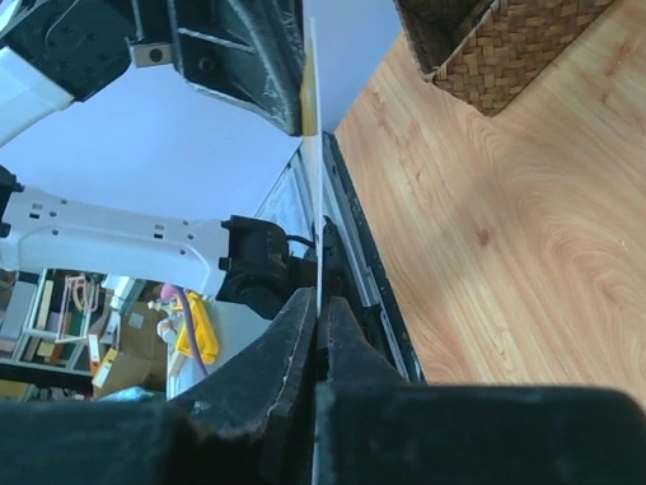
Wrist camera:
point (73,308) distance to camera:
4.60 m
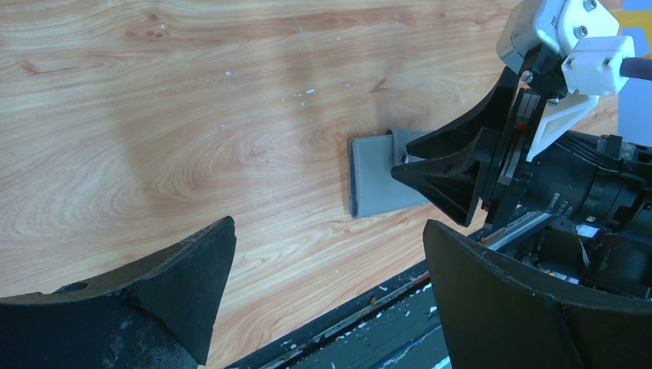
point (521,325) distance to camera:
0.07 m
